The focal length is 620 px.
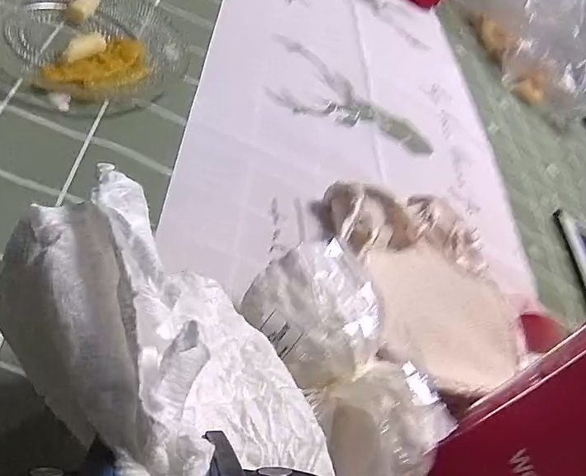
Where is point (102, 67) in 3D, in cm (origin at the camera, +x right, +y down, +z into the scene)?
(-10.5, -10.0, 33.3)

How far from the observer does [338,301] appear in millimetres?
247

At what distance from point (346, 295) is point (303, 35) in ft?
1.116

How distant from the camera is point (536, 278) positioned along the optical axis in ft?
1.570

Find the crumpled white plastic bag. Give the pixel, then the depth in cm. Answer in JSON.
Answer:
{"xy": [116, 328], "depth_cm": 12.7}

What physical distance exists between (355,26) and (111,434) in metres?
0.564

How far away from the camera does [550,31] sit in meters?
0.734

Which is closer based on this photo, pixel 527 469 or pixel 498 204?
pixel 527 469

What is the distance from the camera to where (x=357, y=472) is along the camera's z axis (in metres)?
0.223

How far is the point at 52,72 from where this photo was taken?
311mm

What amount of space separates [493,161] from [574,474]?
0.406 meters

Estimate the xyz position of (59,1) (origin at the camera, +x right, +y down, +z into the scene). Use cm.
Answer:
(-14.5, -16.0, 36.6)

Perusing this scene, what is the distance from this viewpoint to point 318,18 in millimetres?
574

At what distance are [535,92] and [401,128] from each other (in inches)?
14.84

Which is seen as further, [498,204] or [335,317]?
[498,204]

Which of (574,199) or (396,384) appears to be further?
(574,199)

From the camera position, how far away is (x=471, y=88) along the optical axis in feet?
2.253

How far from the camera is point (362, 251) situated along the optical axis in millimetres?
346
